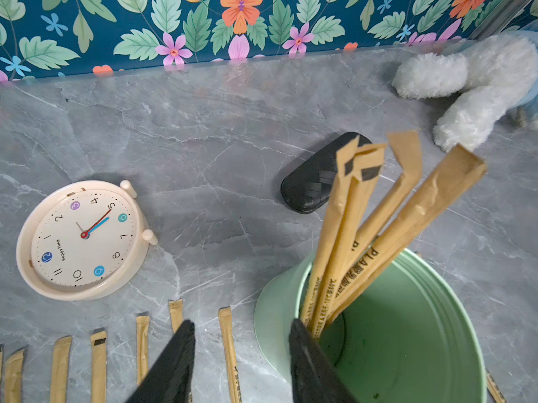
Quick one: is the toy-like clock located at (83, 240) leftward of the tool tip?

Yes

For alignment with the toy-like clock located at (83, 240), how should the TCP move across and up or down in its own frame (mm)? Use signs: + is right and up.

(-179, -60)

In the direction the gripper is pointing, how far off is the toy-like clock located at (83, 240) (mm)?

143

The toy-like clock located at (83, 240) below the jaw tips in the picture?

No

